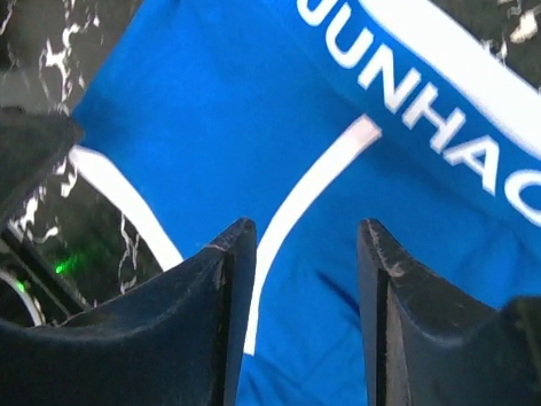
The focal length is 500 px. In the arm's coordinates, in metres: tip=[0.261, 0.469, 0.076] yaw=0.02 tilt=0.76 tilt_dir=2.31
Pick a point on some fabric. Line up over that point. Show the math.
Fabric: at (299, 104)
Spot straight below the gripper: (375, 181)
Gap right in the picture: about -0.032 m
Gap up in the picture: about 0.027 m
Picture right, in the arm's axes = (cos(yaw), sin(yaw)) = (cos(0.02), sin(0.02)) = (1.000, 0.020)
Picture up, in the arm's axes = (-sin(yaw), cos(yaw)) = (-0.020, 1.000)
Move = gap right * picture right + gap up * picture up = -0.032 * (1.000, 0.020) + 0.027 * (-0.020, 1.000) = (-0.033, 0.026) m
Goal = tip + move = (0.261, 0.469) + (-0.033, 0.026) = (0.228, 0.495) m
Distance to move = sqrt((-0.033)^2 + 0.026^2) = 0.042 m
Lined up before moving (within 0.02 m)? 0.042 >= 0.02, so no
